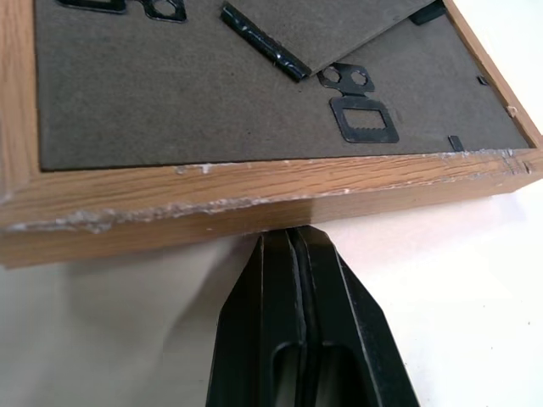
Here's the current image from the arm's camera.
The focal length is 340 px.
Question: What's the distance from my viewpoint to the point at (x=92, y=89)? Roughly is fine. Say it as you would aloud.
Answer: seven centimetres

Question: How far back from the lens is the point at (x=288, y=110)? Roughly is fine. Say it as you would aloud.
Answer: nine centimetres

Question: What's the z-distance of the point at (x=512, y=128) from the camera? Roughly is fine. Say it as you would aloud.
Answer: fourteen centimetres

